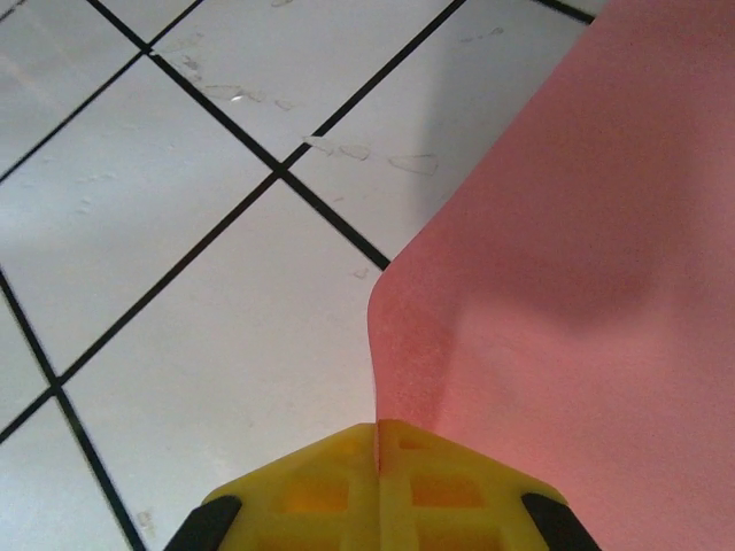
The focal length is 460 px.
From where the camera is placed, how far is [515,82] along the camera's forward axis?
5.47 inches

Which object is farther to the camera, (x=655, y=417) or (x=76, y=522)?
(x=76, y=522)

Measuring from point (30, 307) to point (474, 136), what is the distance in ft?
0.532

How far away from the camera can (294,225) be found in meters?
0.142

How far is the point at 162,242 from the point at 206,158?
3.4 cm

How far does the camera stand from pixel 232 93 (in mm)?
169

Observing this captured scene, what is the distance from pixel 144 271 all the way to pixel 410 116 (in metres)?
0.102

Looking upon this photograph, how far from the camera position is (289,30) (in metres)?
0.173

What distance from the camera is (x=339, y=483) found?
2.75 inches

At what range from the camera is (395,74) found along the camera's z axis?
0.152 meters

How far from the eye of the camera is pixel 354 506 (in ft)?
0.201

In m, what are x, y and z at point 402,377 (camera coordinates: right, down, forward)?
(0.009, 0.025, 0.116)

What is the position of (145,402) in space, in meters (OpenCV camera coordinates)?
(-0.066, 0.036, 0.134)

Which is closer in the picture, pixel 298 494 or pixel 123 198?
pixel 298 494

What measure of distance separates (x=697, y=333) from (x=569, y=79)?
80 millimetres

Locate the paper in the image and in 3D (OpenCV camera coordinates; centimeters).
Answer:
(574, 286), at (5.2, 0.2, 11.3)

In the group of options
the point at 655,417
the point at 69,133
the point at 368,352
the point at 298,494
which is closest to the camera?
the point at 298,494

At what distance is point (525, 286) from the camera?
0.115 metres
